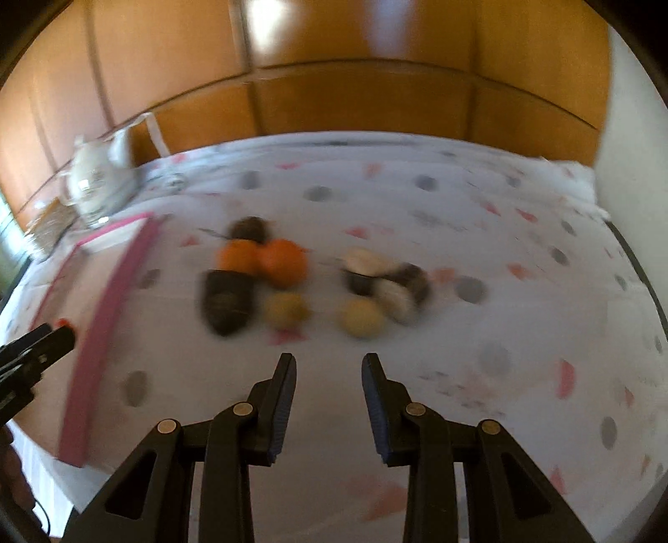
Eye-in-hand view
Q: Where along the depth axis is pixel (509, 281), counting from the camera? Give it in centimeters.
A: 19.4 centimeters.
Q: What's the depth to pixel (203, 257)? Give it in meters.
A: 0.236 meters.
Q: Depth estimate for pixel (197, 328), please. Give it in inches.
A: 7.2 inches.
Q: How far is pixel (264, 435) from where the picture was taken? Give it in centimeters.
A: 6.8 centimeters.
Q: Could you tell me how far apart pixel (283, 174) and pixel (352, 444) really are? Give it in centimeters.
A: 30.7 centimeters.
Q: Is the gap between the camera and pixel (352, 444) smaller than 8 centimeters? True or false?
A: False.
